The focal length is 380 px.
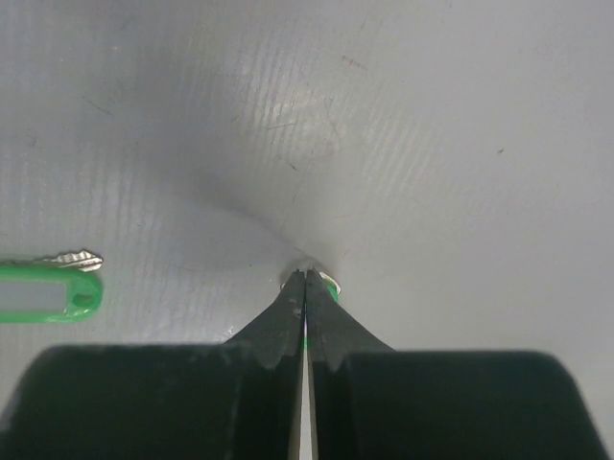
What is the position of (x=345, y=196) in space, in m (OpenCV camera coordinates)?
(0.016, -0.016, 0.161)

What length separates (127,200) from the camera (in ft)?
0.435

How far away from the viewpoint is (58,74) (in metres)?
0.111

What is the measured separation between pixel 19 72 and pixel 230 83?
6.1 centimetres

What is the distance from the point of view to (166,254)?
0.480 feet

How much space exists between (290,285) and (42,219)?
0.088m

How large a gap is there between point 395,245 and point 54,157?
0.468 feet

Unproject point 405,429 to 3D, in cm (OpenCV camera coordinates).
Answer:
(0.8, 1.5, 2.9)

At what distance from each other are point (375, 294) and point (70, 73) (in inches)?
6.11

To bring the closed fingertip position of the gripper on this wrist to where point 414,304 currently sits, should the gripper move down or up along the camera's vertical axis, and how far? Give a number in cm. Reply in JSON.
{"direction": "down", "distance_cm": 2.0}

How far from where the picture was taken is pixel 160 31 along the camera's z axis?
4.49 inches

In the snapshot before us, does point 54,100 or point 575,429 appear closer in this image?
point 575,429

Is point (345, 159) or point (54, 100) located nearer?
point (54, 100)

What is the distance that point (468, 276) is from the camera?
20.8 cm

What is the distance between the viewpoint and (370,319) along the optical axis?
20.0 centimetres

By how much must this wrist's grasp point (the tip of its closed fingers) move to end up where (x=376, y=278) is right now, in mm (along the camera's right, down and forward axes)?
(36, 4, 38)

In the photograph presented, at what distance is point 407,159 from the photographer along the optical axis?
0.533ft

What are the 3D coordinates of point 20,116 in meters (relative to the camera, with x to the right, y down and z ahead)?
(-0.087, -0.036, 0.112)

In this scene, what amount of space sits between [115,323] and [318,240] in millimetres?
92

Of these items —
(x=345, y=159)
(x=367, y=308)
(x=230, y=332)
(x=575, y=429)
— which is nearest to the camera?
(x=575, y=429)

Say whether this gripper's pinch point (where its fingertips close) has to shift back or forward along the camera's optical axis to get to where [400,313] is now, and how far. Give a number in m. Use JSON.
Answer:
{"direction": "forward", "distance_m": 0.056}

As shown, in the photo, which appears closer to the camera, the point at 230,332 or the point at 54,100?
the point at 54,100

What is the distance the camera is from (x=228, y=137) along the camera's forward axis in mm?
134

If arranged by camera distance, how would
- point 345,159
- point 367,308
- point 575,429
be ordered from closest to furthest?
point 575,429 < point 345,159 < point 367,308

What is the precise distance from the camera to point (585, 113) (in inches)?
7.18

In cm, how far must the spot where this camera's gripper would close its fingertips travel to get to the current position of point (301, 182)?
3.9

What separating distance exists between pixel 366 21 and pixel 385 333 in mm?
153
